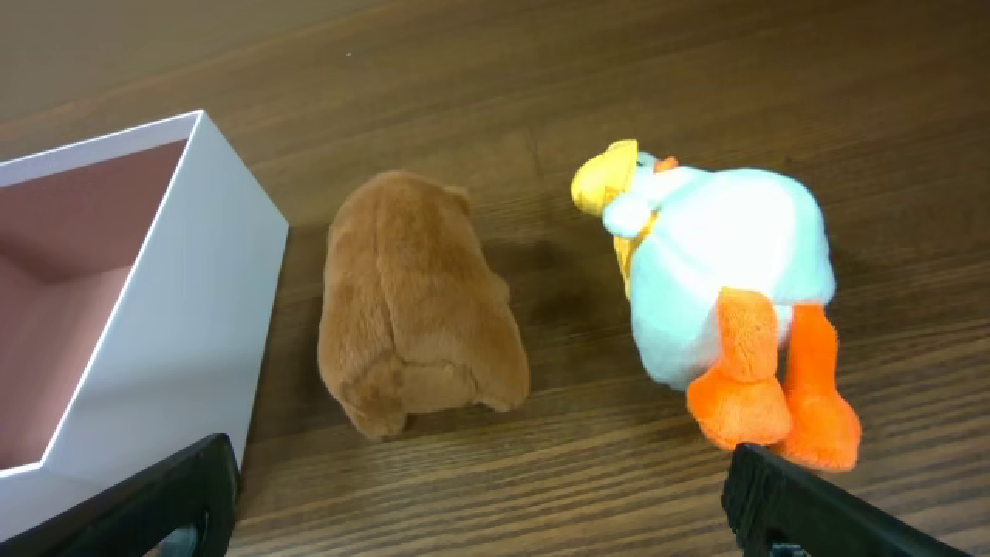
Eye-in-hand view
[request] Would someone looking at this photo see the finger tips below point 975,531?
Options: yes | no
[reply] no
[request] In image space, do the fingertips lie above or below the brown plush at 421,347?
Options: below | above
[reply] below
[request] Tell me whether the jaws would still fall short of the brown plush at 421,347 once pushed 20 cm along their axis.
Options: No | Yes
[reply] No
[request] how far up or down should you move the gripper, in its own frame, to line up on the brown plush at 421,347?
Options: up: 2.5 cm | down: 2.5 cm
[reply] down: 2.5 cm
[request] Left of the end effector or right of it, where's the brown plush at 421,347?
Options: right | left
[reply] left
